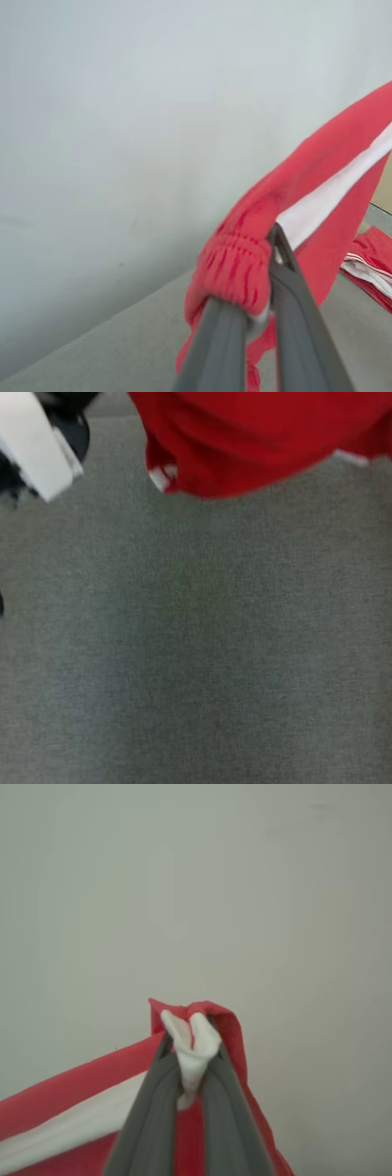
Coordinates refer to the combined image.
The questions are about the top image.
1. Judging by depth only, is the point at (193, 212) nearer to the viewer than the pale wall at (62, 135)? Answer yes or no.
No
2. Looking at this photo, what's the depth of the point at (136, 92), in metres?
Approximately 0.371 m.
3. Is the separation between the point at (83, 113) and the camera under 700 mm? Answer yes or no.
Yes
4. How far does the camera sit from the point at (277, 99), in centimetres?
52.6 cm.
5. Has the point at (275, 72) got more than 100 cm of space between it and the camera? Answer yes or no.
No
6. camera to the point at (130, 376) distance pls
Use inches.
I'd say 12.7 in.
